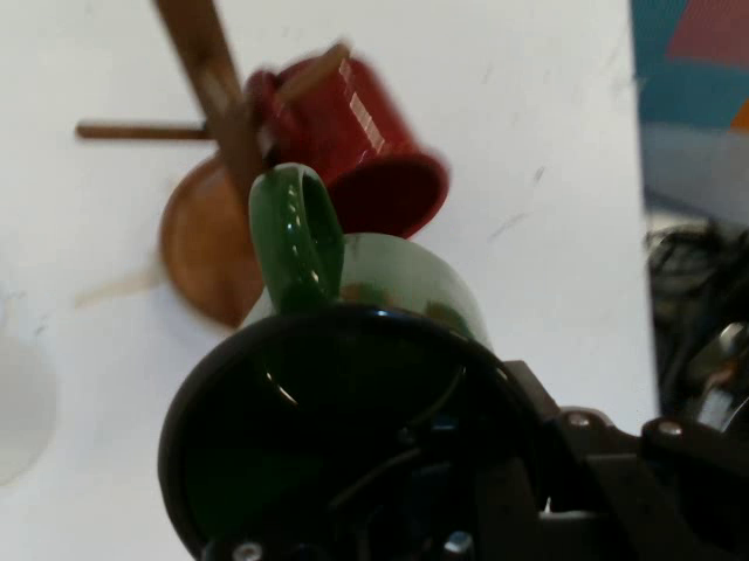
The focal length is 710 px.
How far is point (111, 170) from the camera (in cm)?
51.8
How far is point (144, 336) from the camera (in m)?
0.466
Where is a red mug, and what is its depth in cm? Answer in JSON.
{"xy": [344, 129], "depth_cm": 37.9}
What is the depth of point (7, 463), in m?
0.436
